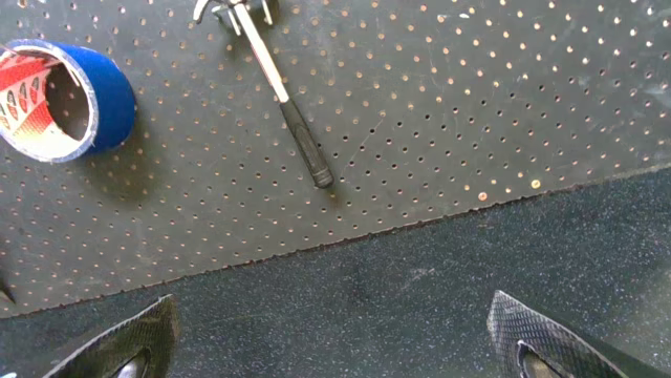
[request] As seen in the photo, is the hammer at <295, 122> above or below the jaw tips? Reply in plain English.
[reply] The hammer at <295, 122> appears above the jaw tips in the photo.
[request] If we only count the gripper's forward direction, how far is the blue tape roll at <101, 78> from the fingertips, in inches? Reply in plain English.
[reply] Depth-wise, along the approach, the blue tape roll at <101, 78> lies in front of the fingers by 8.1 in.
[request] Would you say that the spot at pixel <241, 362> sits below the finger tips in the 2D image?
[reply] Yes.
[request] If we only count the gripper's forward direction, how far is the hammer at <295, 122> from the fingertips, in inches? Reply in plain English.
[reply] Depth-wise, along the approach, the hammer at <295, 122> lies in front of the fingers by 8.6 in.
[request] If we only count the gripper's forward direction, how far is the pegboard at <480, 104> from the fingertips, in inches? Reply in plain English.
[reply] Depth-wise, along the approach, the pegboard at <480, 104> lies in front of the fingers by 9.3 in.
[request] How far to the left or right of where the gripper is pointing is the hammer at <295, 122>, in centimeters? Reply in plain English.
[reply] The sideways correction needed to align the end effector with the hammer at <295, 122> is 3.8 cm to the left.
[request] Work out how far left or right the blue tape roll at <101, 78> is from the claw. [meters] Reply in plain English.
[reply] To line the gripper up with the blue tape roll at <101, 78>, it needs to move 0.189 m to the left.
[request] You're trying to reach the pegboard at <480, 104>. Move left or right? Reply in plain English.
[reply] The lateral correction needed for the pegboard at <480, 104> is to the right.
